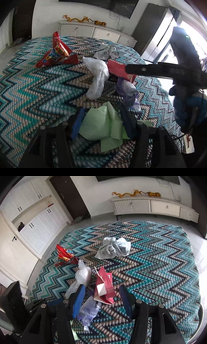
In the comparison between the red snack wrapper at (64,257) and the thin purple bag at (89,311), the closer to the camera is the thin purple bag.
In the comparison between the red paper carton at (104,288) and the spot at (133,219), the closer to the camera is the red paper carton at (104,288).
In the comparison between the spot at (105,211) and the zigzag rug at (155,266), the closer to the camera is the zigzag rug at (155,266).
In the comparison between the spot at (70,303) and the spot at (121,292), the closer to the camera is the spot at (70,303).
